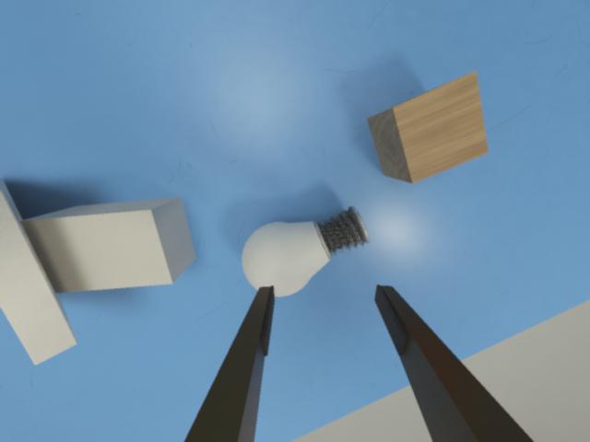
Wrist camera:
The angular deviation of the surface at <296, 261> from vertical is 59°.
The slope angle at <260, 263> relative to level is 30°.
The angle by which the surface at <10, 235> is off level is 51°.
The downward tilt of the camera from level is 72°.
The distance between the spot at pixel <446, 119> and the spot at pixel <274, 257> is 0.106 meters.
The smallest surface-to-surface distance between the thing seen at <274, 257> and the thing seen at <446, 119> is 0.029 meters.
